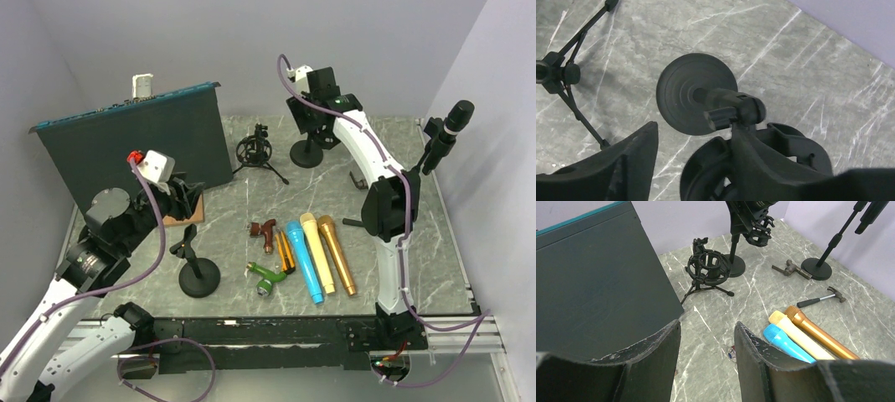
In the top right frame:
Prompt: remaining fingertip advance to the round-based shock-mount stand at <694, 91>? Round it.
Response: 5 inches from the fingertips.

